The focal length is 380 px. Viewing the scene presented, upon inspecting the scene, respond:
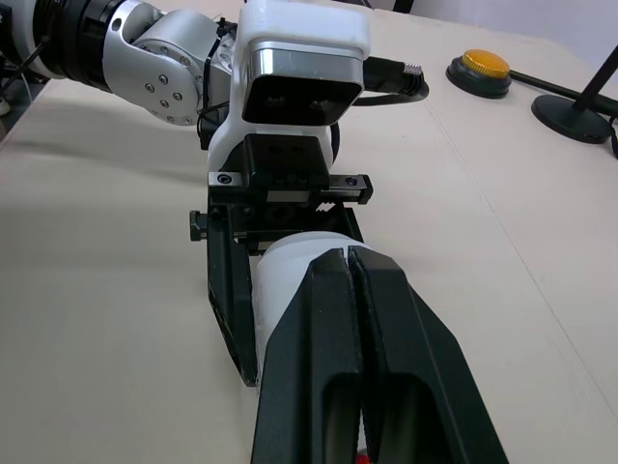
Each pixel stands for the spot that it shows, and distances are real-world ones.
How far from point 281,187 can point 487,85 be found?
16.96 inches

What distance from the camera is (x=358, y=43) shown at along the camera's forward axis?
0.403ft

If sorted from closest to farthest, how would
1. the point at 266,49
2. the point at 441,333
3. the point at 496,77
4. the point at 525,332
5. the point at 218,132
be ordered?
the point at 441,333, the point at 266,49, the point at 218,132, the point at 525,332, the point at 496,77

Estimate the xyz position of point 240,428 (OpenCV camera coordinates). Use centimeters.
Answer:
(-3.3, 9.1, 17.5)

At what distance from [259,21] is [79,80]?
0.605ft

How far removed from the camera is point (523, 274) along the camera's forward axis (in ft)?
0.926

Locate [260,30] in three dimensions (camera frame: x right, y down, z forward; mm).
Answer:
(-16, -63, 117)

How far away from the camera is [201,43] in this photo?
0.217m

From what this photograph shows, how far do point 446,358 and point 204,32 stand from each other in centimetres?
22.8

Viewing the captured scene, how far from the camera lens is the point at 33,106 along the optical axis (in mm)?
314

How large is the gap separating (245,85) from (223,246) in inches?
2.43

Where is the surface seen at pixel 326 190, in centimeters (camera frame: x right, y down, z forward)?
(0.7, -1.8, 16.2)

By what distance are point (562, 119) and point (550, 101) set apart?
4.5 centimetres

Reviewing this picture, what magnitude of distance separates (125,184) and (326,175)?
0.186m

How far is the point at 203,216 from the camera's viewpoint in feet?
0.557

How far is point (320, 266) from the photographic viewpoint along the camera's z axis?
0.251ft

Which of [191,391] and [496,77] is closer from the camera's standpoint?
[191,391]

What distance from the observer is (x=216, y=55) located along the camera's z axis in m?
0.212

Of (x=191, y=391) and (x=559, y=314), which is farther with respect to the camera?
(x=559, y=314)

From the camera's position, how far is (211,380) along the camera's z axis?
18.9 cm

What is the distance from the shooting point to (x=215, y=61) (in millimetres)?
209

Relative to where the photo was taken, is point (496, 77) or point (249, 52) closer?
point (249, 52)

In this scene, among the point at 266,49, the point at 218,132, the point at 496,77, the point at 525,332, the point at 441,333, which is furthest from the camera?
the point at 496,77
